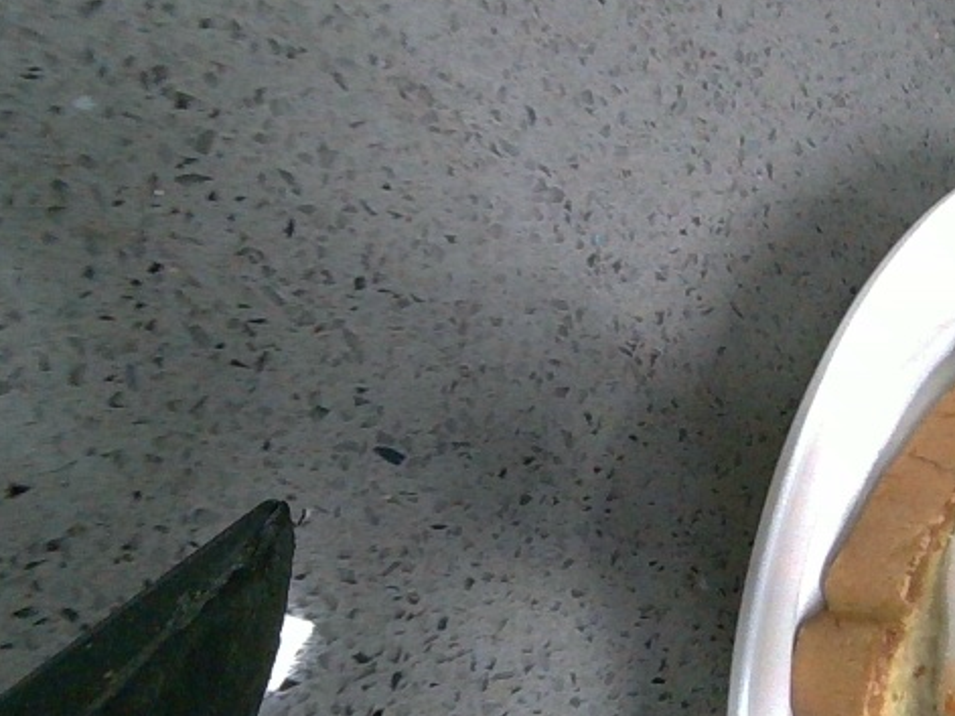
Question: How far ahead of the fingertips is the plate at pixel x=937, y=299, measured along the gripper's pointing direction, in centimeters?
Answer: About 7.6 centimeters along the axis.

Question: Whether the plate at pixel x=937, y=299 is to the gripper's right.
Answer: Yes

